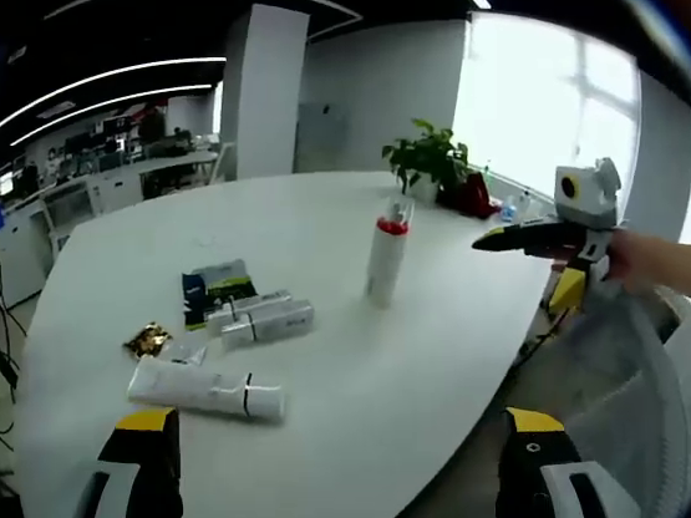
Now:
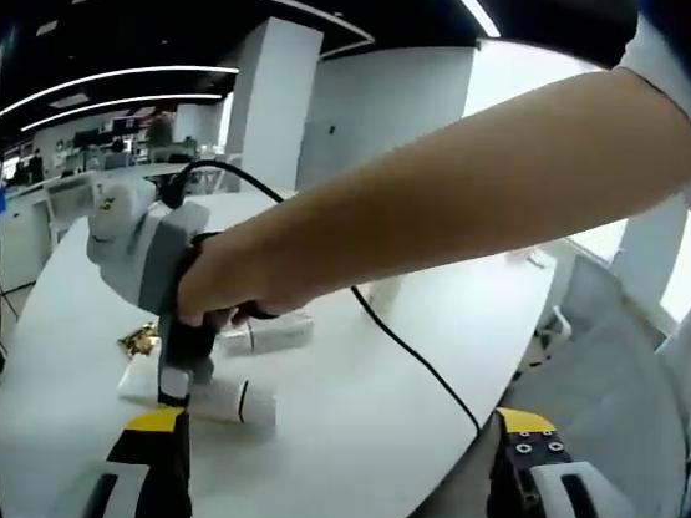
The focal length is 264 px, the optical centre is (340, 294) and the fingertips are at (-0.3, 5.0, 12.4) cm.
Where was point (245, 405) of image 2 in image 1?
[250, 398]
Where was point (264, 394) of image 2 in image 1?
[268, 386]
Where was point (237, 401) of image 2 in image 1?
[241, 395]
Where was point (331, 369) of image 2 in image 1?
[334, 356]
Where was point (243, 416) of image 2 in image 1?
[248, 409]
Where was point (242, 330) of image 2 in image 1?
[243, 322]
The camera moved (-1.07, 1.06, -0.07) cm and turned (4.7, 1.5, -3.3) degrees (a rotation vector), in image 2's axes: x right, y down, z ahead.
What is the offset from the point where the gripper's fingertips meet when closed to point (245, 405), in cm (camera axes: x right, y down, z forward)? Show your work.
Match in image 1: (250, 398)
Lens distortion: too large to triangulate
Depth ≈ 21.5 cm
Right of the camera ≈ -8.6 cm
Down from the camera ≈ 10.1 cm
Offset = (right, down, depth) - fingertips = (-8.6, 10.1, 21.5) - (-0.3, 5.0, 12.4) = (-8.3, 5.1, 9.1) cm
Is that point where the fingertips would close? no
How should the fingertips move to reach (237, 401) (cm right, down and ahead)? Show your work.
Match in image 1: (241, 395)
Lens distortion: too large to triangulate
Depth ≈ 21.5 cm
Right of the camera ≈ -9.5 cm
Down from the camera ≈ 9.8 cm
Offset = (right, down, depth) - fingertips = (-9.5, 9.8, 21.5) - (-0.3, 5.0, 12.4) = (-9.2, 4.8, 9.1) cm
Is that point where the fingertips would close? no
